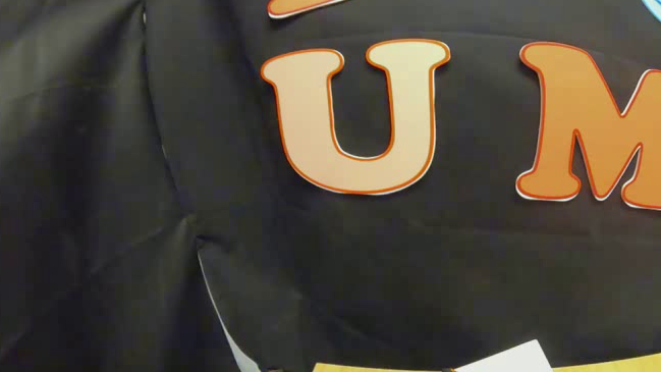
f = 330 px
less depth (the point at (556,246) vs the point at (429,277)):
the point at (556,246)
range the point at (315,119) to the point at (377,201):
202 millimeters
the point at (315,119) depth value:
578 millimeters
depth reading for the point at (395,371):
567 millimeters
range the point at (429,277) to the point at (556,246):
261 millimeters
